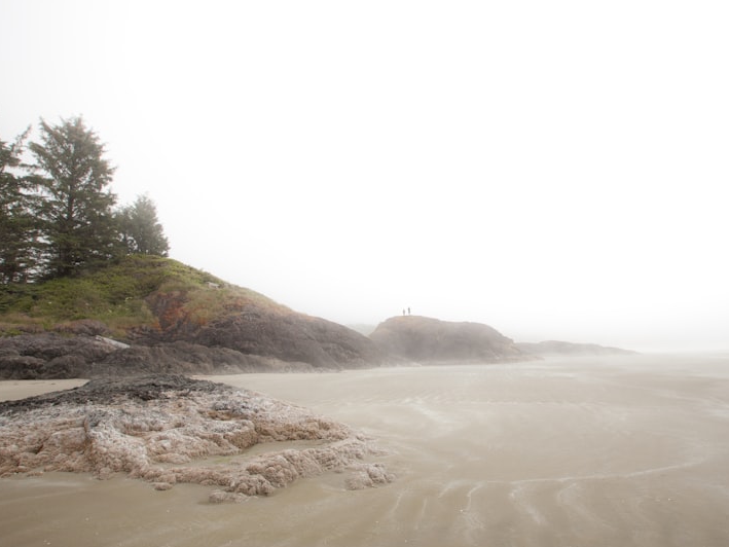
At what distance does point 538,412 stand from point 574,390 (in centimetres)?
310

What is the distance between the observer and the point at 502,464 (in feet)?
14.5

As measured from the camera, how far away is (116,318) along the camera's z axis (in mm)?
17733

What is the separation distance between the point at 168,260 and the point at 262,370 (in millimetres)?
11887

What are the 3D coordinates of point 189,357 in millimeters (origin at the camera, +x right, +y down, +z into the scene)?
(-5797, 2898, 14141)

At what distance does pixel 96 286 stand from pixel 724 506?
2292 centimetres

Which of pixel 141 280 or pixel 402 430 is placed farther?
pixel 141 280

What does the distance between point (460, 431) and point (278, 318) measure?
13.6 m

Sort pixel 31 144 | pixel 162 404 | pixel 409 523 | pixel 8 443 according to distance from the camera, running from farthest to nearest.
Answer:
pixel 31 144 → pixel 162 404 → pixel 8 443 → pixel 409 523

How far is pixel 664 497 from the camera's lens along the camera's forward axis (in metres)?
3.36

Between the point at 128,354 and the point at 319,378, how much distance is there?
5912mm

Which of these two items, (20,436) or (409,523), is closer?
(409,523)

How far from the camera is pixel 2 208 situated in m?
20.0

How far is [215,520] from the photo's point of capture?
10.3ft

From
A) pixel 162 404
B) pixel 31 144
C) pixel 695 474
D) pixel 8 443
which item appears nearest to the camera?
pixel 695 474

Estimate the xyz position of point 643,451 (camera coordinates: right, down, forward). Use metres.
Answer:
(3.68, 2.35, 4.68)

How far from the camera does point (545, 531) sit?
112 inches

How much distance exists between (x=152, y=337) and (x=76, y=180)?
1184cm

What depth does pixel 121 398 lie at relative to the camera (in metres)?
5.98

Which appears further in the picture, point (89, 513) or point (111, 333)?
point (111, 333)

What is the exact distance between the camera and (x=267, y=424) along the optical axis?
17.7 feet

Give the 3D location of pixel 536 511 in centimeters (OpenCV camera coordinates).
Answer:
(149, 204, 317)

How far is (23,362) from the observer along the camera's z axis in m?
12.4
